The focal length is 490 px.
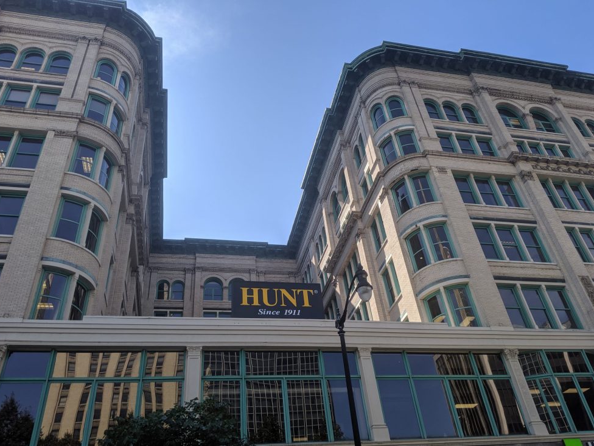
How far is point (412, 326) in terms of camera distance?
21.1 metres

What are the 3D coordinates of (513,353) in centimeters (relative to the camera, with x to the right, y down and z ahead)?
(951, 572, 2147)

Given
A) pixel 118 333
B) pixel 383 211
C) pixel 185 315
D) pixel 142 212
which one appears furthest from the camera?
pixel 185 315

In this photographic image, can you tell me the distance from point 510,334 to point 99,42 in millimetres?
28441

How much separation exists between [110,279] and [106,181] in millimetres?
5446

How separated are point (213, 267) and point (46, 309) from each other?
92.9 feet

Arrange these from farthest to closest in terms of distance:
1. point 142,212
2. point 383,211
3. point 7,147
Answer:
point 142,212
point 383,211
point 7,147

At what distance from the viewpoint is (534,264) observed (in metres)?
26.3

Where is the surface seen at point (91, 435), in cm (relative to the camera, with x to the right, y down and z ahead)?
(-671, 695, 1595)

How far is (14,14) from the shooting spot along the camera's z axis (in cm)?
3048

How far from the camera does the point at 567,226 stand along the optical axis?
28.5 m

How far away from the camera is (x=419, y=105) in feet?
107

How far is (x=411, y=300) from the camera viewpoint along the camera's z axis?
25.6 metres

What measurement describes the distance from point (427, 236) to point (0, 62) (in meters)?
26.5

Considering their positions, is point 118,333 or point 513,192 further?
point 513,192

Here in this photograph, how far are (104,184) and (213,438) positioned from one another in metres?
17.3

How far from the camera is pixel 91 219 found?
23.8 meters

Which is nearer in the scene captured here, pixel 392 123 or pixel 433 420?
pixel 433 420

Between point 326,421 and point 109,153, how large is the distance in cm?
1792

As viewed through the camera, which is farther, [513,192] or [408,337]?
[513,192]

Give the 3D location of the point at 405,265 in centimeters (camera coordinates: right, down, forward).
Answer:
(584, 232, 2648)

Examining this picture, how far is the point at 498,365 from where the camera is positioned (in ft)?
69.5

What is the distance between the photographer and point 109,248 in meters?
24.8
